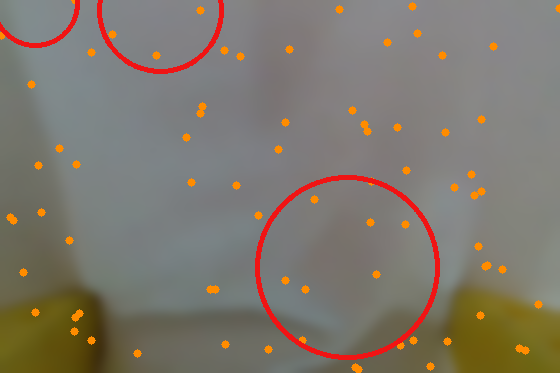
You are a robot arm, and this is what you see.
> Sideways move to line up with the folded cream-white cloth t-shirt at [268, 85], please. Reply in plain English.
0.1 cm to the left to line up with the folded cream-white cloth t-shirt at [268, 85].
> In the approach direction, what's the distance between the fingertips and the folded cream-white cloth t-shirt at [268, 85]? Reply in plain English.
0.9 cm from the fingertips.
